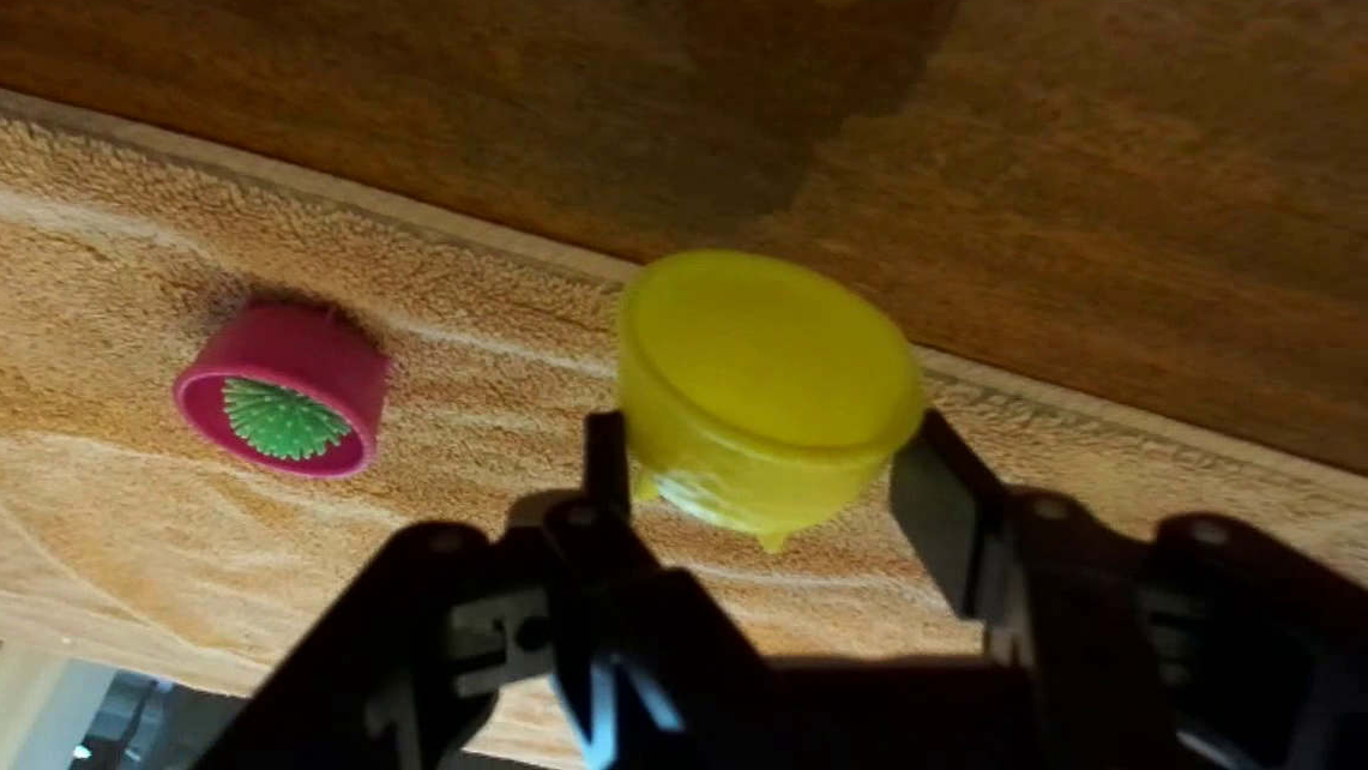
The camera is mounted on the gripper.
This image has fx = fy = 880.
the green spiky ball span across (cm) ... 4
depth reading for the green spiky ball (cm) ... 27
